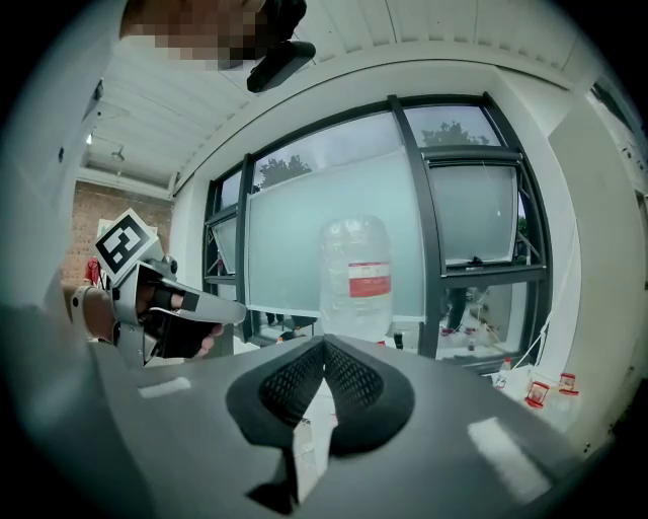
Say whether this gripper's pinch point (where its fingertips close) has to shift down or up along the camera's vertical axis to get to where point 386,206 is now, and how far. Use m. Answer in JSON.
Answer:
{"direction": "up", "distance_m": 0.416}

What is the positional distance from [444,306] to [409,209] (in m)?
0.73

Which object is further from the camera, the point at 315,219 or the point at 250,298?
the point at 250,298

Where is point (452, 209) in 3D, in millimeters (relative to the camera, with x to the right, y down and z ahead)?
(875, -342, 848)

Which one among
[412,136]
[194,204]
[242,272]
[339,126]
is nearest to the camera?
[412,136]

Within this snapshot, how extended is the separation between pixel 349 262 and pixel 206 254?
2178 mm

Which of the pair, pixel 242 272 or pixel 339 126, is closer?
pixel 339 126

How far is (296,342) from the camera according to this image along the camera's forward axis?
0.319 feet

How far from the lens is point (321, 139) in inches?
48.25

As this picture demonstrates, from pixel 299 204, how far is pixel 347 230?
3.089 feet

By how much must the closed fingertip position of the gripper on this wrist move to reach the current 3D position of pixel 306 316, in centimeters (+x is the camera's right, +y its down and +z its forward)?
(-15.7, 45.7, 118.8)

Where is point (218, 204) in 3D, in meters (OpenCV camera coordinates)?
(-1.530, -0.785, 1.868)

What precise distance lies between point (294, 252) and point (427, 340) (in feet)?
3.77

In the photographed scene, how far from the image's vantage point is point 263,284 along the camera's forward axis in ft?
4.60

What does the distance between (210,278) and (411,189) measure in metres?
2.37

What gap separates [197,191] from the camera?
1706 millimetres

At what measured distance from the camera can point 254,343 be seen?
1.36m

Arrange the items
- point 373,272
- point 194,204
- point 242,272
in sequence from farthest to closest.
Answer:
point 194,204, point 242,272, point 373,272

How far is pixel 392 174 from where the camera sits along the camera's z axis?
38.09 inches

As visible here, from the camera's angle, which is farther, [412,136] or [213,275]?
[213,275]

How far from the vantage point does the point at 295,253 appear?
1.26 meters

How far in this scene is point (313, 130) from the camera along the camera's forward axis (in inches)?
48.12

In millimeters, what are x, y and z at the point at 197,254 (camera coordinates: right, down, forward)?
(-1717, -54, 1723)

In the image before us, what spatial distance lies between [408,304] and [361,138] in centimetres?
134.5

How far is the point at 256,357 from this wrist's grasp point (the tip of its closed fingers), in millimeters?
46

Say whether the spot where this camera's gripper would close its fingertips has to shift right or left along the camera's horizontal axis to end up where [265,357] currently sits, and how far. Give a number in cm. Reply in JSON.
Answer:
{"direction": "left", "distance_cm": 2.6}

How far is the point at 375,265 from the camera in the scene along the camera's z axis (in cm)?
43.0
